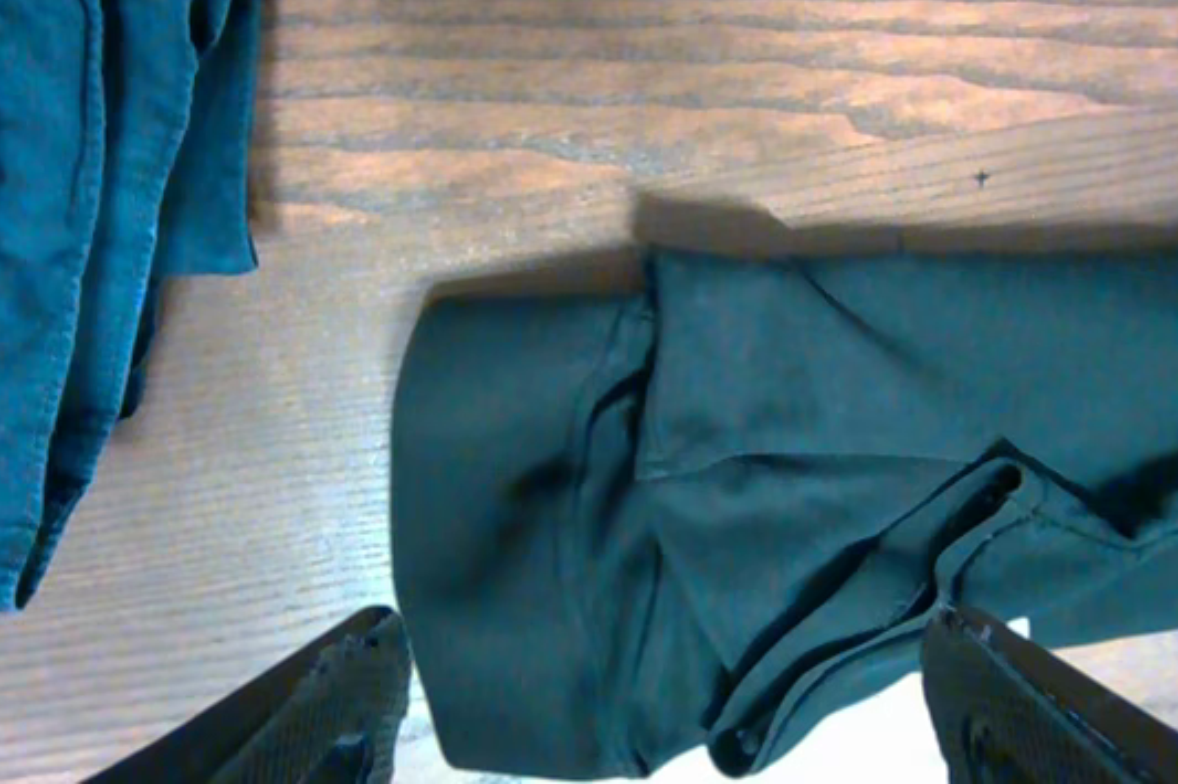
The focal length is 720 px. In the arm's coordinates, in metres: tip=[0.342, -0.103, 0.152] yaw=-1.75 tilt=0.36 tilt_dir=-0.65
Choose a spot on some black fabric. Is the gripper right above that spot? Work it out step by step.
Black fabric: at (759, 456)
Where the gripper would land: (590, 425)
Error right in the image ≈ 0.058 m
Error up in the image ≈ -0.011 m
Image right, in the arm's axes = (cos(yaw), sin(yaw)) = (cos(-1.75), sin(-1.75)) = (-0.178, -0.984)
Image up, in the arm's axes = (-sin(yaw), cos(yaw)) = (0.984, -0.178)
Move = error right × image right + error up × image up = 0.058 × (-0.178, -0.984) + (-0.011) × (0.984, -0.178) = (-0.021, -0.055) m
Goal = tip + move = (0.342, -0.103) + (-0.021, -0.055) = (0.321, -0.158) m
Distance to move = √((-0.021)² + (-0.055)²) = 0.059 m
Lined up (within 0.02 m)? 0.059 ≥ 0.02, so no
